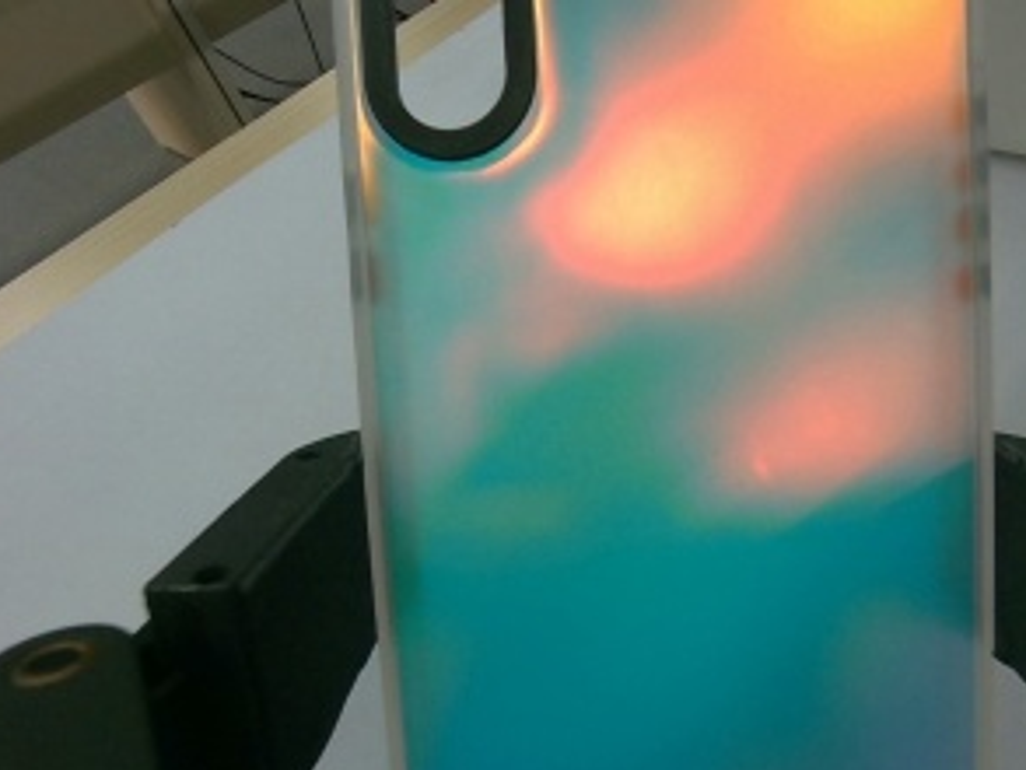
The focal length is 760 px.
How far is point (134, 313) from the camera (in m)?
0.323
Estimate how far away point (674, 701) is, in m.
0.079
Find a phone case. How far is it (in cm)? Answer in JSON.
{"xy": [670, 288], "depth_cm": 7.6}
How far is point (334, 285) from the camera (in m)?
0.310
